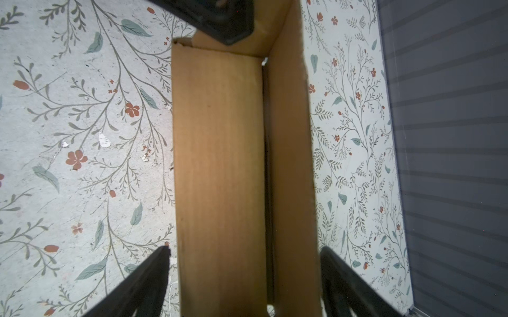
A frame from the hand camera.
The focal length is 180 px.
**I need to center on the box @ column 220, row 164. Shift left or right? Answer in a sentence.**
To center on the box @ column 220, row 164, the arm must translate left.

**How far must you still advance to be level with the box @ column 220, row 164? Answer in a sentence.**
Counting only the direction the gripper points, the box @ column 220, row 164 is ahead of the jaw tips by 2.2 cm.

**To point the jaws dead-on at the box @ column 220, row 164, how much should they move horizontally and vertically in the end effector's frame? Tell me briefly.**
It's 1.5 cm left and 4.0 cm up.

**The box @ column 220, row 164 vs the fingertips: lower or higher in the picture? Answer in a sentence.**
In the picture, the box @ column 220, row 164 appears higher than the fingertips.

